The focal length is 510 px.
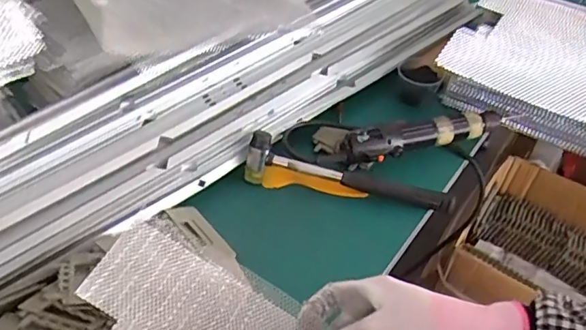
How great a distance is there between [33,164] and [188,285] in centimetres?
22.4

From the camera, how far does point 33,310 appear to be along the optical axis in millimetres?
436

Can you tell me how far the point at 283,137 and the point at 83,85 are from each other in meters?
0.255

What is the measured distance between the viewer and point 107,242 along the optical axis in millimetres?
520

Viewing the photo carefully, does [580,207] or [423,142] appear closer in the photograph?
[423,142]

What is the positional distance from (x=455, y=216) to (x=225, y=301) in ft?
1.219

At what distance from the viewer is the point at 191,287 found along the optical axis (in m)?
0.463

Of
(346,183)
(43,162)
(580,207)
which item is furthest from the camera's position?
(580,207)

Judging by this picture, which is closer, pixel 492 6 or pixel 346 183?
pixel 346 183

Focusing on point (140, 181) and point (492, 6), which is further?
point (492, 6)

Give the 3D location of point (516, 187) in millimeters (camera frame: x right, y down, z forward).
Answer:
(369, 38, 845)

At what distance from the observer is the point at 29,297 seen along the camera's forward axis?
17.90 inches

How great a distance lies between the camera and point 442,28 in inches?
29.53

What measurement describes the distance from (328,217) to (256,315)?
195mm

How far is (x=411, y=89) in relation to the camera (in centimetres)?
74.9

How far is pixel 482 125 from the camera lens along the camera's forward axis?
654mm

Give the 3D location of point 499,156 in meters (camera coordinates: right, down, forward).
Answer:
(0.557, -0.023, 1.385)

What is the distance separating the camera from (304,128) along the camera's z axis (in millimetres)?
668

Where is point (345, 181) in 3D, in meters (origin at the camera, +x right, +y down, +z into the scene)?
(0.062, 0.020, 0.608)

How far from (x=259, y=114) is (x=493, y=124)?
11.95 inches

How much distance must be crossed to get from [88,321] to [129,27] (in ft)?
1.064

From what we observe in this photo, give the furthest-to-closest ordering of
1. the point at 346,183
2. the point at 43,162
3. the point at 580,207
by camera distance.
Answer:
the point at 580,207 → the point at 346,183 → the point at 43,162

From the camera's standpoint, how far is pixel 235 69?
0.660m
